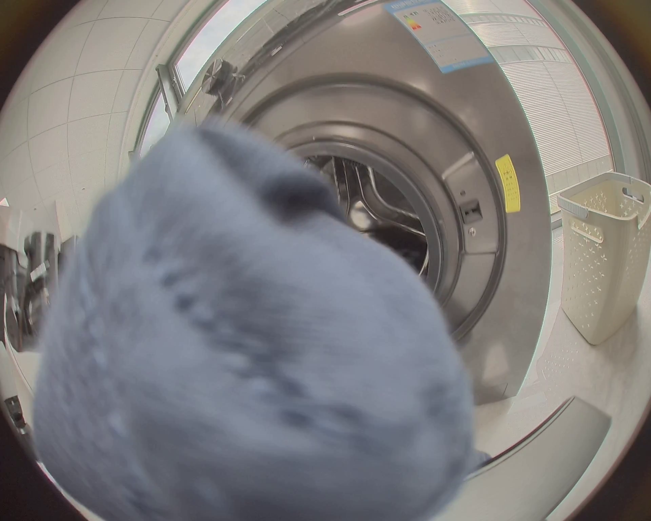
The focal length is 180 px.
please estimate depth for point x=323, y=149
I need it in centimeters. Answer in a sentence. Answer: The distance from the camera to point x=323, y=149 is 17.4 cm.
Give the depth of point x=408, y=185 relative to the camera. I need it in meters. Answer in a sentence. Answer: Seen from the camera, point x=408, y=185 lies at a depth of 0.161 m.
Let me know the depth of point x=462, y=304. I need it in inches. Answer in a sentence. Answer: The camera is separated from point x=462, y=304 by 7.5 in.
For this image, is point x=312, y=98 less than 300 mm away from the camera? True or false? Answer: True
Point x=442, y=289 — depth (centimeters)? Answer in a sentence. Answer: The z-distance from the camera to point x=442, y=289 is 19.2 cm.
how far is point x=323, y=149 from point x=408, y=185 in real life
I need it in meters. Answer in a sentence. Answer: The 3D distance between point x=408, y=185 and point x=323, y=149 comes to 0.099 m.
